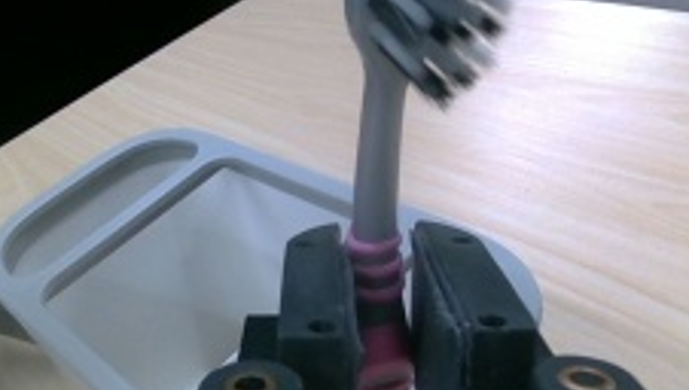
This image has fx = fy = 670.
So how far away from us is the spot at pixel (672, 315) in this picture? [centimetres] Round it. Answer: 26 centimetres or so.
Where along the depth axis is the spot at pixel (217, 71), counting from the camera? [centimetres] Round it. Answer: It's about 52 centimetres away.
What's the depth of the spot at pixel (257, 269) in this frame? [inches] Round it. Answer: It's about 9 inches away.
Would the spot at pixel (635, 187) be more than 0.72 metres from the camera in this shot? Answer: No
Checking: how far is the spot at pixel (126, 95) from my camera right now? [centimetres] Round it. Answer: That's 52 centimetres.
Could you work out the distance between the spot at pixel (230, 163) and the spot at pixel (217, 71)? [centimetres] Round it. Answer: Close to 33 centimetres.
